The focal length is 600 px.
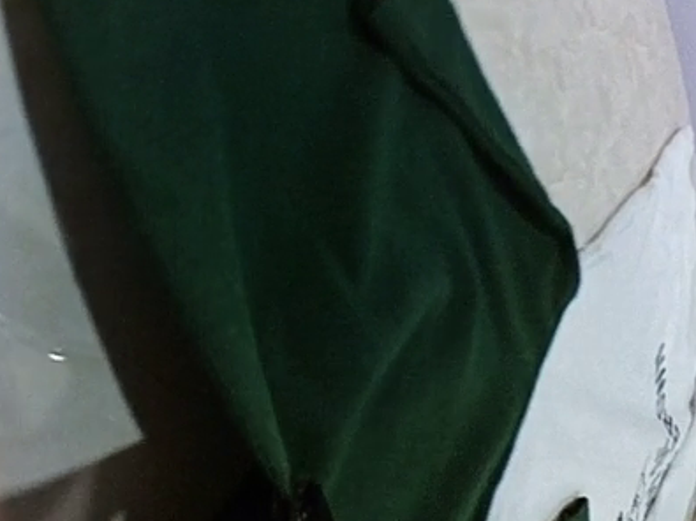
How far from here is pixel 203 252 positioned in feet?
0.399

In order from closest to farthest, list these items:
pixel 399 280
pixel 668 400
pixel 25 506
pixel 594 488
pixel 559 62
pixel 25 506 < pixel 399 280 < pixel 559 62 < pixel 594 488 < pixel 668 400

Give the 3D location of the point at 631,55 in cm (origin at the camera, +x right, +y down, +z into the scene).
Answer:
(21.2, -14.4, 39.1)

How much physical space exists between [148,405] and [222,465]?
24mm

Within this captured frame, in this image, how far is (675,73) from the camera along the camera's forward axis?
1.721 feet

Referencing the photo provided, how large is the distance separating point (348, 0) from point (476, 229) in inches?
3.41

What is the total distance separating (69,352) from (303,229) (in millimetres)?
64

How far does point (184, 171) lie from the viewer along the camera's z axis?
0.119m

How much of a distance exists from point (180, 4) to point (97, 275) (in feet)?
0.203

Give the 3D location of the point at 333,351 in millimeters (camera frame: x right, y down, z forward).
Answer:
(-3, 22, 147)

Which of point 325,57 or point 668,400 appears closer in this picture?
point 325,57

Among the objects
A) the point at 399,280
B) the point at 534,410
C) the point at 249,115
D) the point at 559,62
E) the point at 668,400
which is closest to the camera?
the point at 249,115

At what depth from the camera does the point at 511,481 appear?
0.228 metres

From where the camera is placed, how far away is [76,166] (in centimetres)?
10.4

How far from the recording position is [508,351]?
0.212 metres

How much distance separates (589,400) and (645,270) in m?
0.126

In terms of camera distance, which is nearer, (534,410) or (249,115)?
(249,115)

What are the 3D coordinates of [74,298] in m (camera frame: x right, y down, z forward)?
(-0.051, 0.008, 0.104)

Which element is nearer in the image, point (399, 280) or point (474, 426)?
point (399, 280)

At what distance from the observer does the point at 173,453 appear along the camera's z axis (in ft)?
0.392

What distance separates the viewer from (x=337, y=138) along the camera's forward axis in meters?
0.153

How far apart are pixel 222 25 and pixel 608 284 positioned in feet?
0.858

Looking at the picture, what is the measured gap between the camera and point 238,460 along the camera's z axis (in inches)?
5.18
